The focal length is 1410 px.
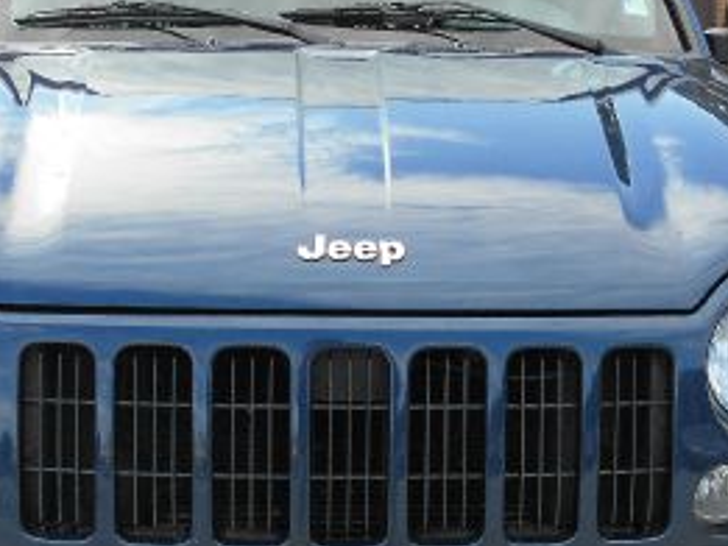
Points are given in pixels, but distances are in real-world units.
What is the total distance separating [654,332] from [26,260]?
3.01 feet

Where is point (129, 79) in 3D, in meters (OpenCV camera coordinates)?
(-0.44, -0.36, 2.65)

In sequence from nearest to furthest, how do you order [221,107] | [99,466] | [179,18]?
1. [99,466]
2. [221,107]
3. [179,18]

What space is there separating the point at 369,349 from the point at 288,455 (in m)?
0.19

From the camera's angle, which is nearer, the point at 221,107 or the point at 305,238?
the point at 305,238

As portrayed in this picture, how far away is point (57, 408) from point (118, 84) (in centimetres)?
80

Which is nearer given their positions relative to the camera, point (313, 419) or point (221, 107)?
point (313, 419)

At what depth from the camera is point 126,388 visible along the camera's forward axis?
6.61ft

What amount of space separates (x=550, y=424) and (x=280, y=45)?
1.20 m

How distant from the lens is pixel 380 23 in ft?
10.2

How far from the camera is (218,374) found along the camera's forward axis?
6.59 ft

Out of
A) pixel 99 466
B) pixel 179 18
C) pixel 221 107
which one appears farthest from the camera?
pixel 179 18

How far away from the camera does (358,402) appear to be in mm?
2028

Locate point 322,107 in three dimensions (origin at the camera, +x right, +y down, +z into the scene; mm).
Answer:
(-74, -292, 2486)

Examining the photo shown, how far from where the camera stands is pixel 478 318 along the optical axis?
202cm

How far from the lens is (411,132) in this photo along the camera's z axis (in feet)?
7.83

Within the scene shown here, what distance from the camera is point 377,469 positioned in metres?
2.04

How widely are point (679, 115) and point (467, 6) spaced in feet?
2.54

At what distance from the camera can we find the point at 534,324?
6.62 feet

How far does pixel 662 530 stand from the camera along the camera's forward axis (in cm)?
208

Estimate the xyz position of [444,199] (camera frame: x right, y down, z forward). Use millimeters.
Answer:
(125, -114, 2181)

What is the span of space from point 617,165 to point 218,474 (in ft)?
2.75
